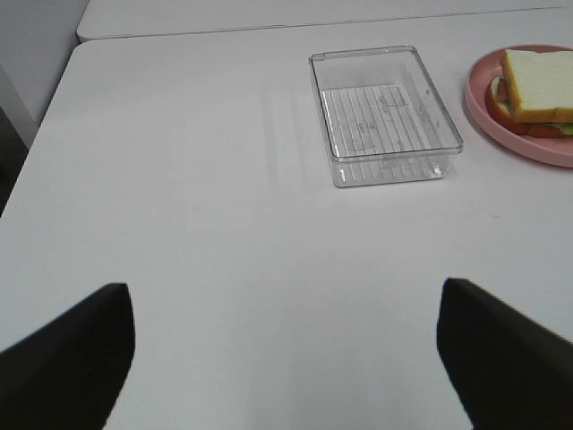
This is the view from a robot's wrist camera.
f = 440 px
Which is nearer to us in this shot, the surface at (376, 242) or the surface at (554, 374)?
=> The surface at (554, 374).
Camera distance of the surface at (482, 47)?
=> 63.7cm.
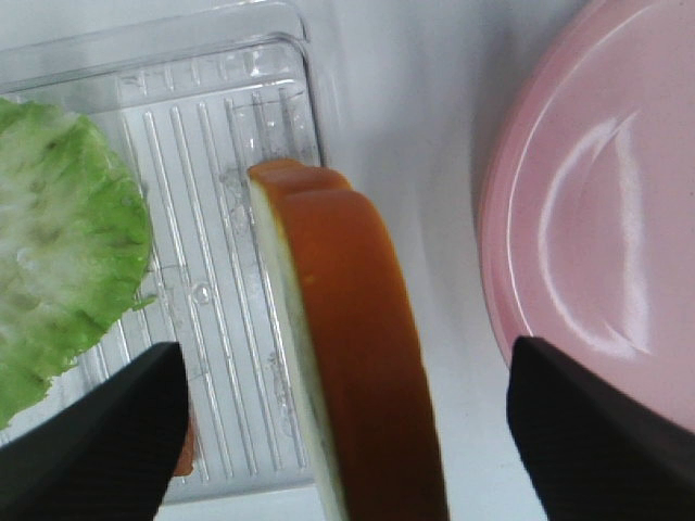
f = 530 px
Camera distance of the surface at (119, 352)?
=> 23.2cm.
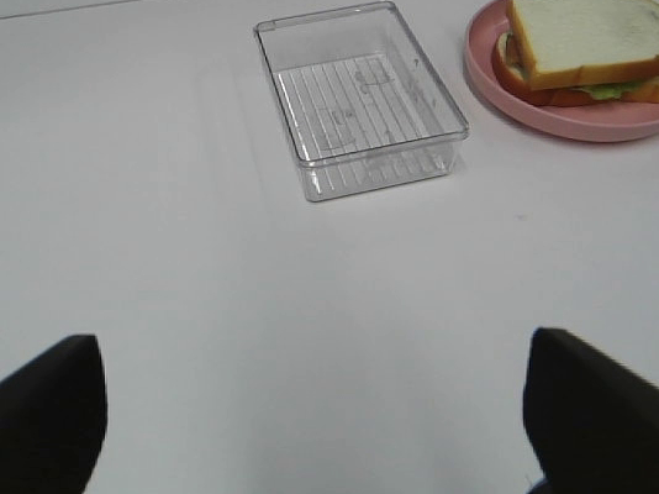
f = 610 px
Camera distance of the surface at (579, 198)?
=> 47.6cm.
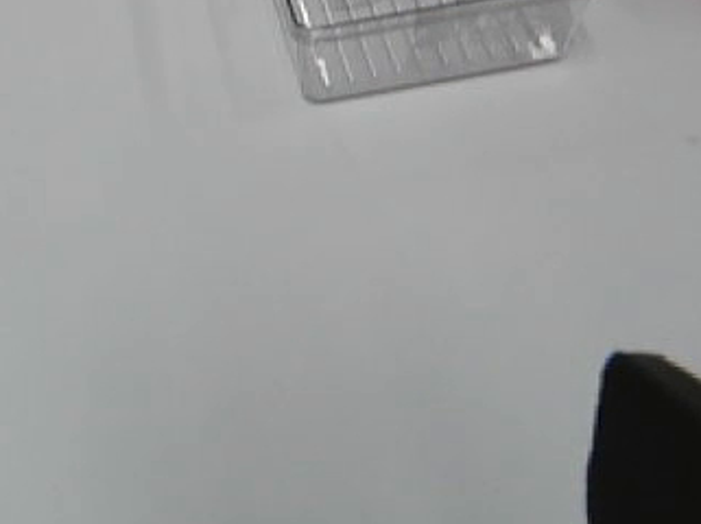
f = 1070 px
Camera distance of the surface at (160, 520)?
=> 36.9cm.
